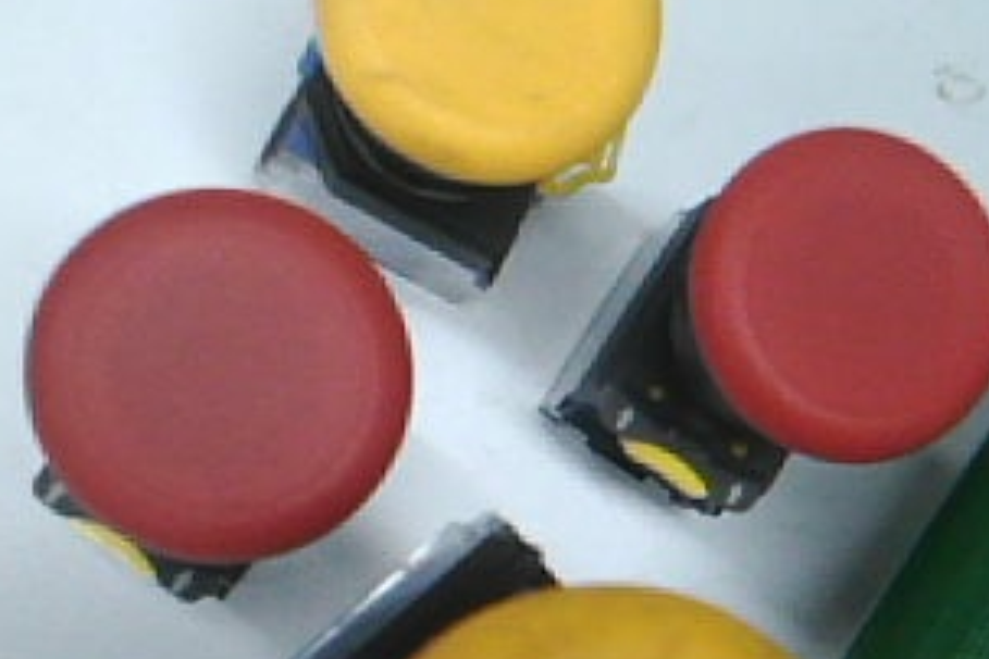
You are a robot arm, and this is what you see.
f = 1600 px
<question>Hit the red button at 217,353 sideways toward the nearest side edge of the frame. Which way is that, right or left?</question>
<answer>left</answer>
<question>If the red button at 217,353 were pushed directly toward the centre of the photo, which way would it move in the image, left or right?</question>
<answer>right</answer>
